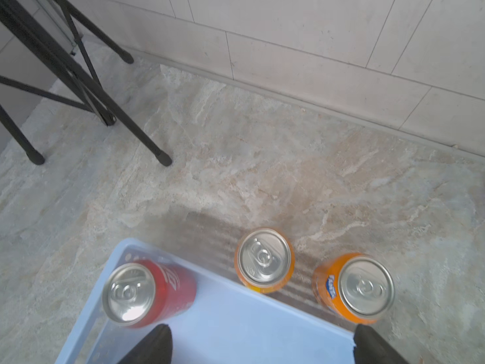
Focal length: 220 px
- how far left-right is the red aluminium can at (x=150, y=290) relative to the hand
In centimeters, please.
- Left: 11.4 centimeters
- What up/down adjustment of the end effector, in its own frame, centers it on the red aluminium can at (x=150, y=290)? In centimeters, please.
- Down: 8.1 centimeters
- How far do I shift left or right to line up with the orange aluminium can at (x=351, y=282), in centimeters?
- Right: 8.6 centimeters
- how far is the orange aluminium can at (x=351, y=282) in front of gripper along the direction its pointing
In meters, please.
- ~0.102 meters
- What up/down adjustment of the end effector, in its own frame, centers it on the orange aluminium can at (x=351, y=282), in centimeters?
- Down: 6.9 centimeters
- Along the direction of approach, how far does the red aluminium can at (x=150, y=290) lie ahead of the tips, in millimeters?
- ~103 millimeters
